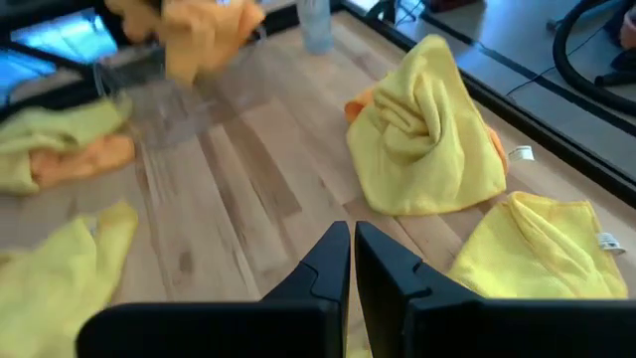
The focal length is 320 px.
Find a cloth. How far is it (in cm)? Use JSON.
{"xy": [429, 157], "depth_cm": 36.4}
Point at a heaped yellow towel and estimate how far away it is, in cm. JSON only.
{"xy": [531, 257], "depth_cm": 31.3}
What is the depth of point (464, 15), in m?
2.404
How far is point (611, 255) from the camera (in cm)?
32.5
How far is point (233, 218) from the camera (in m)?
0.416
